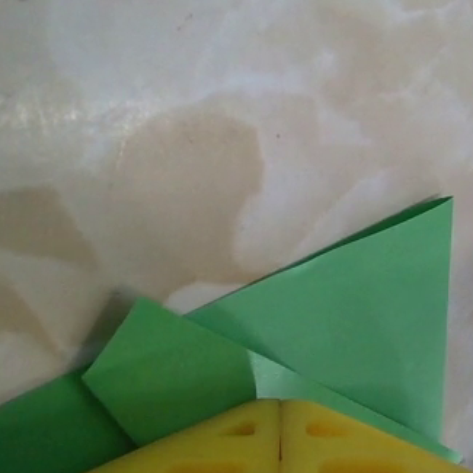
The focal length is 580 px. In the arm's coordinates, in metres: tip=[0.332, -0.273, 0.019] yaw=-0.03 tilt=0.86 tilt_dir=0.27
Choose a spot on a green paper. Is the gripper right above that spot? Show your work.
Green paper: at (166, 374)
Where the gripper would land: (266, 421)
Offset right in the image: about -0.021 m
Offset up in the image: about 0.017 m
Image right, in the arm's axes = (cos(yaw), sin(yaw)) = (cos(-0.03), sin(-0.03)) = (1.000, -0.030)
Image up, in the arm's axes = (-sin(yaw), cos(yaw)) = (0.030, 1.000)
Move = offset right * image right + offset up * image up = -0.021 * (1.000, -0.030) + 0.017 * (0.030, 1.000) = (-0.020, 0.018) m
Goal = tip + move = (0.332, -0.273) + (-0.020, 0.018) = (0.312, -0.255) m
Distance to move = sqrt((-0.020)^2 + 0.018^2) = 0.027 m
Lined up (within 0.02 m)? 0.027 >= 0.02, so no
